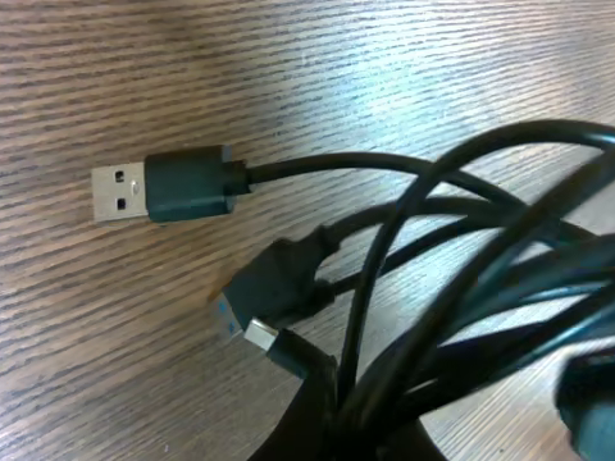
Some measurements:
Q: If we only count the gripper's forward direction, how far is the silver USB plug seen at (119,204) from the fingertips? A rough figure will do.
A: 2 cm
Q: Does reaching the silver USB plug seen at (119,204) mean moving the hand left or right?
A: left
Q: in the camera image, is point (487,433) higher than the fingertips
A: no
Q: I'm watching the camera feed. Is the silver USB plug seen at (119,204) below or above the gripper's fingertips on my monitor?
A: above
